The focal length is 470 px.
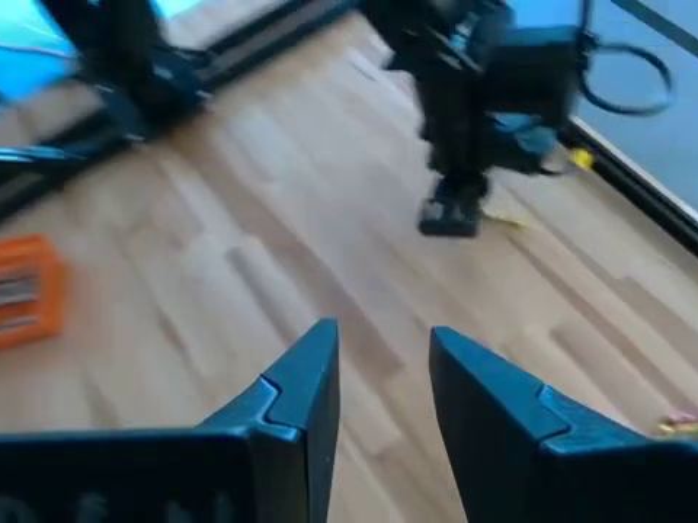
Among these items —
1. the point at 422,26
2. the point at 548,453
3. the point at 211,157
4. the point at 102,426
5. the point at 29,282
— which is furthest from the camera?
the point at 211,157

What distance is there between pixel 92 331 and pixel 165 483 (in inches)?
22.28

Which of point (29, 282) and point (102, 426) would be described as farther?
point (29, 282)

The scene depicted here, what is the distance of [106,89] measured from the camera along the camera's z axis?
564 millimetres

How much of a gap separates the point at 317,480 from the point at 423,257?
46.6 centimetres

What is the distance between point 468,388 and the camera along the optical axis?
0.267 feet

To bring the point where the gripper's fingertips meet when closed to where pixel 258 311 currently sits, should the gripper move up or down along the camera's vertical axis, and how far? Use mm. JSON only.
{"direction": "down", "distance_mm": 36}

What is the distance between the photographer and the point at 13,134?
0.655 m

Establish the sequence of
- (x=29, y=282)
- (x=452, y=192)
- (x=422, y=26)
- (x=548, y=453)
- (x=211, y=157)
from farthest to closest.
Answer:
1. (x=211, y=157)
2. (x=29, y=282)
3. (x=452, y=192)
4. (x=422, y=26)
5. (x=548, y=453)

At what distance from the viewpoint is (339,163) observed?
590 mm

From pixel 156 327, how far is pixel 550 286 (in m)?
0.431

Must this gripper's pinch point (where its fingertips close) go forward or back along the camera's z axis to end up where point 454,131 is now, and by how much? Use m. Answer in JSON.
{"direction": "forward", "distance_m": 0.290}

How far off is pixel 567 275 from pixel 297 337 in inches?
11.71

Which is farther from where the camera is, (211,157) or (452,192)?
(211,157)

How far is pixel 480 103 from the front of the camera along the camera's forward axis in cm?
36.8

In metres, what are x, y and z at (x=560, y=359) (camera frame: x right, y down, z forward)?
(0.212, 0.098, 0.472)

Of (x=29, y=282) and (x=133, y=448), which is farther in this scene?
(x=29, y=282)

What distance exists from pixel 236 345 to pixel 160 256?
0.488ft

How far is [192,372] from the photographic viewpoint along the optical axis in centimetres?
50.0

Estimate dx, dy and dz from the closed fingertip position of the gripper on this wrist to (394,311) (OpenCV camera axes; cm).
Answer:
(3.8, 3.5, 39.8)

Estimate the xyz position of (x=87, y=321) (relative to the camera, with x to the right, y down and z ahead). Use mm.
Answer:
(-296, 68, 534)

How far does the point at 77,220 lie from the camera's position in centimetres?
59.2

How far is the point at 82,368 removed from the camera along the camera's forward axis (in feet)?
1.681

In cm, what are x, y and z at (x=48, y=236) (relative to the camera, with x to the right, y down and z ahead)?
(-37.4, -3.2, 58.6)

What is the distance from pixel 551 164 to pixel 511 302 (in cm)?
18.4

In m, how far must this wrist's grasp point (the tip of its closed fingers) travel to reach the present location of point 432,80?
0.300

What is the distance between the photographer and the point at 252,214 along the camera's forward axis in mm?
571
